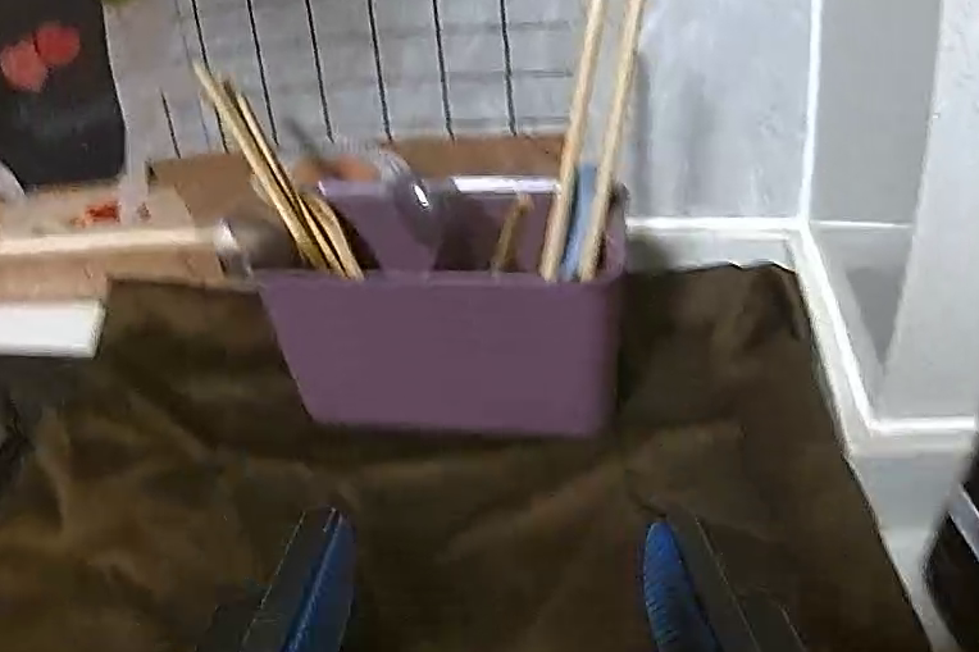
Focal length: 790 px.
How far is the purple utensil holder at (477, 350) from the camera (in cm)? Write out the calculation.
True size ≈ 17.9 cm
Edges: (263, 302), (618, 316)
Size in the image = √((618 − 263)² + (316 − 302)²) = 355 px
Distance = focal length × true size ÷ size in the image = 790 × 17.9 ÷ 355 = 39.8 cm
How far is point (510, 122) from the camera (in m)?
0.479
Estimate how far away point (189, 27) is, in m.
0.466
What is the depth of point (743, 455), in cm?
37.3
